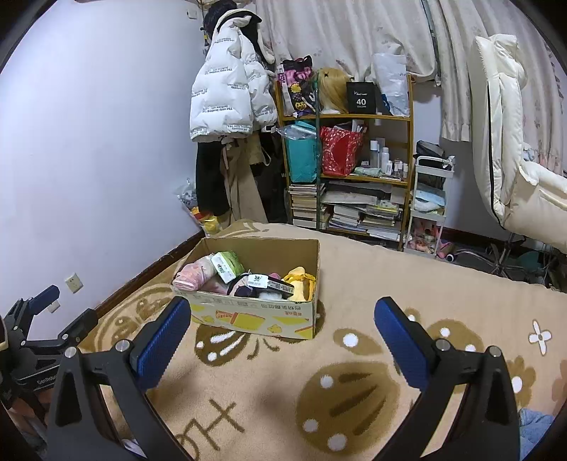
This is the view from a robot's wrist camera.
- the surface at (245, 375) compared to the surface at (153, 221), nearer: The surface at (245, 375)
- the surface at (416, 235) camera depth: 111 centimeters
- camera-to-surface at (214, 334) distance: 37 centimeters
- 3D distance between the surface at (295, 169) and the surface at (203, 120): 55 centimeters
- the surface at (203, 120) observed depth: 82 centimeters
